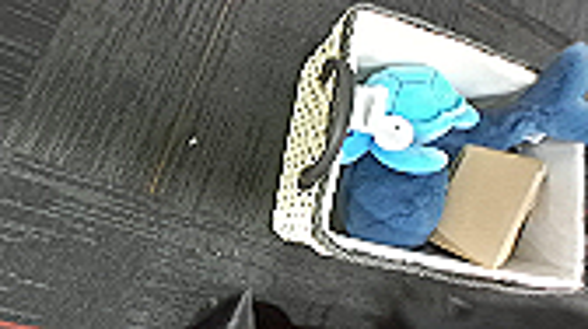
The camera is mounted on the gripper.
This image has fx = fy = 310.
Prompt: Is the pixel column number of the blue plush turtle near (404,113) lower than that of the image's centre column?
A. no
B. yes
Response: A

Prompt: Which way should the blue plush turtle near (404,113) slide to get farther from the centre of the photo, left or right?
A. right
B. left
Response: A

